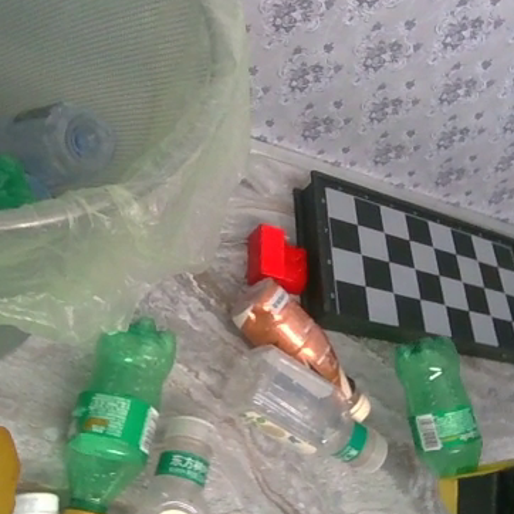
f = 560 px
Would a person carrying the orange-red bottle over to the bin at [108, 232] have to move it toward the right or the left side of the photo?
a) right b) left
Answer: b)
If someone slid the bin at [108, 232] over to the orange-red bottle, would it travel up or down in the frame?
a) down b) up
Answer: a)
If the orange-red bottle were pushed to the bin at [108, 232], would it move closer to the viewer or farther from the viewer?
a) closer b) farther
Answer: a)
